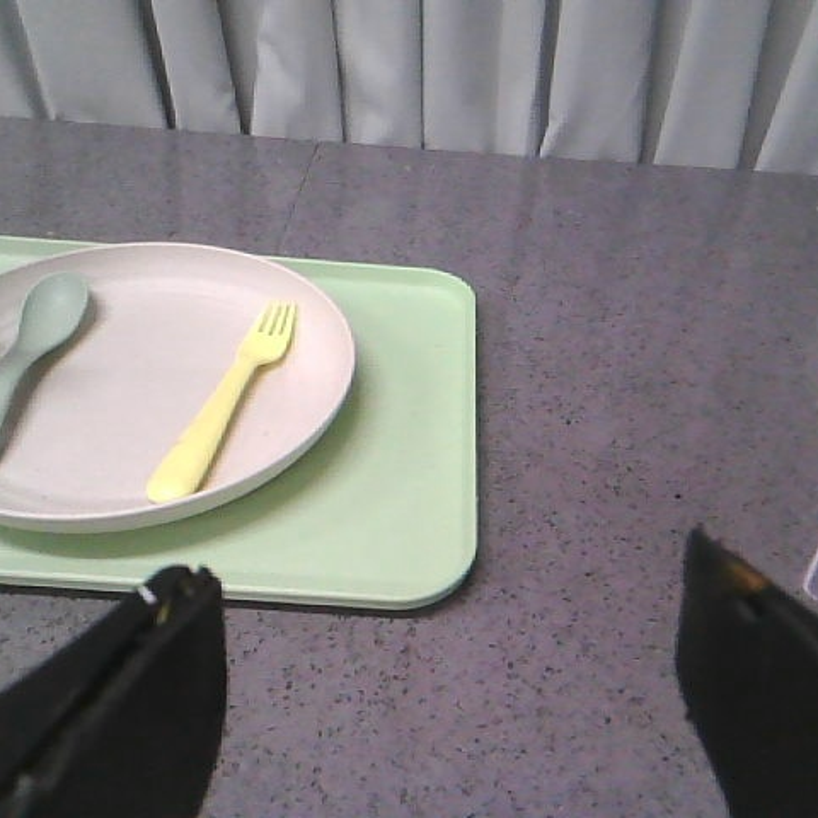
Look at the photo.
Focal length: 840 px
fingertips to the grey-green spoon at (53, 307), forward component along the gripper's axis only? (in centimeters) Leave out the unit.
37.4
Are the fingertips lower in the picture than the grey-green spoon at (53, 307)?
yes
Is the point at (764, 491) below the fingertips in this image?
no
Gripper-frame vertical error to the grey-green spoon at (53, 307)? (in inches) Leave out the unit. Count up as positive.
-2.2
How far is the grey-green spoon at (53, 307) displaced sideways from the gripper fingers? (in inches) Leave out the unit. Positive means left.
+8.8
